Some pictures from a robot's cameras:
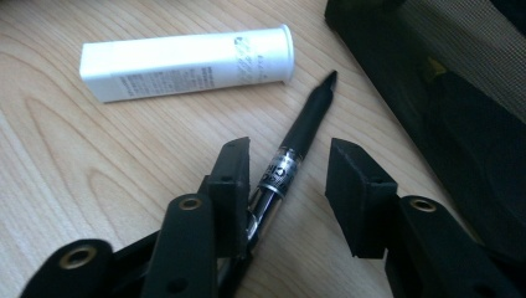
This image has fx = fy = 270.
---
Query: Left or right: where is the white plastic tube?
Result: Left
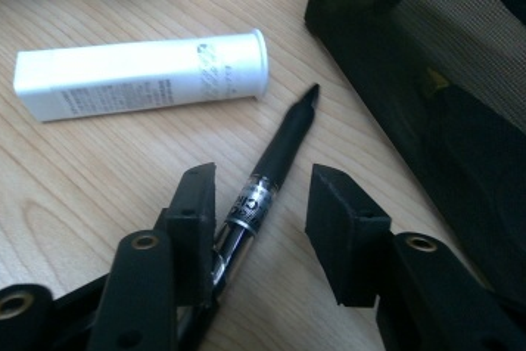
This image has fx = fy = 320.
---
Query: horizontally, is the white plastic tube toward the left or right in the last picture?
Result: Left
